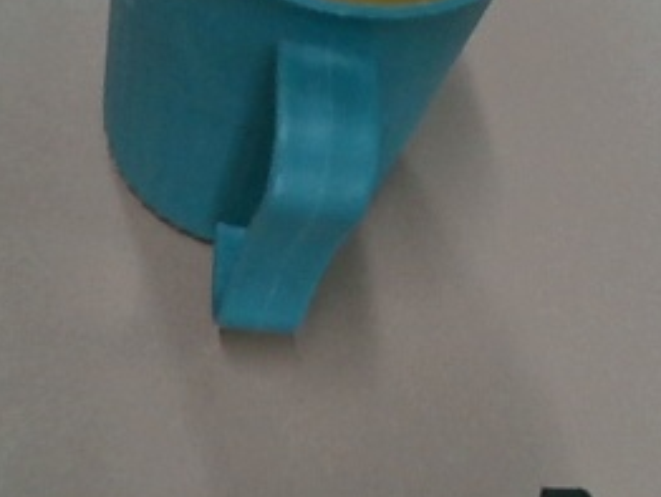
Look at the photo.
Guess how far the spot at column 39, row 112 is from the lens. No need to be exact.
Roughly 24 cm from the viewpoint.

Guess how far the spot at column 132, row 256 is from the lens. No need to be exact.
Roughly 23 cm from the viewpoint.

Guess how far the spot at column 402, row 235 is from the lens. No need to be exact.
Roughly 25 cm from the viewpoint.

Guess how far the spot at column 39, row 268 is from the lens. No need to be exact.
Roughly 22 cm from the viewpoint.

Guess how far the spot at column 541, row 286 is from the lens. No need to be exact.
Roughly 26 cm from the viewpoint.

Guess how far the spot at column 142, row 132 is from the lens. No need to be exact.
Roughly 21 cm from the viewpoint.

